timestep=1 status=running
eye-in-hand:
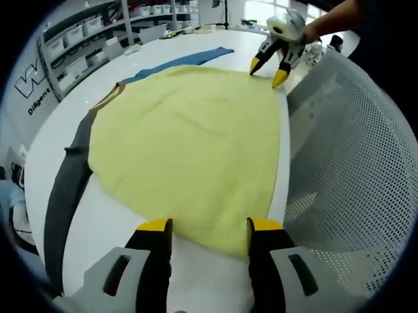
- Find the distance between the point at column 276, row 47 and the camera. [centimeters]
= 23.8
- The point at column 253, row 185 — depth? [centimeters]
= 15.2
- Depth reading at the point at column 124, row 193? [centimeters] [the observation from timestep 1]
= 14.6
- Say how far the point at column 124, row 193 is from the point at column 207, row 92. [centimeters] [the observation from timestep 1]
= 22.9
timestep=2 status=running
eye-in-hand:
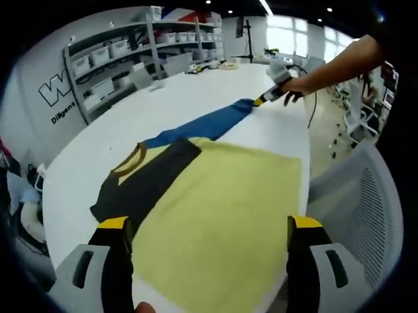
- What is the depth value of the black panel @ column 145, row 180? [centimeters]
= 28.5
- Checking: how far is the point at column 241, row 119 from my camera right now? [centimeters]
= 43.7
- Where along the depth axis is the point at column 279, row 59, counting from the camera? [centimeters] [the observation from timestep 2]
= 258.3
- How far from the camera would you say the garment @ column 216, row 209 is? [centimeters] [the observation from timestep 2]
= 23.3
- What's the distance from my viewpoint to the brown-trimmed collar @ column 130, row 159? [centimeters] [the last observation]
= 34.3
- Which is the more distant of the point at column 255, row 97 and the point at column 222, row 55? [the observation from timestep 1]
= point at column 222, row 55
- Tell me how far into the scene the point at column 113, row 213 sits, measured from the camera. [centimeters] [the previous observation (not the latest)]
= 13.0
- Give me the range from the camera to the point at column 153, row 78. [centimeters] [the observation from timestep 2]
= 205.1
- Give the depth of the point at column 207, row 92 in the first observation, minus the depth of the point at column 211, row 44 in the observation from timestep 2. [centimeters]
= -305.9
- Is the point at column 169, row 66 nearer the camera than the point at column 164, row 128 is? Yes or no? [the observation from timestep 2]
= no
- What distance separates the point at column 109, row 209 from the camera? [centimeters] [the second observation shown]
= 22.9
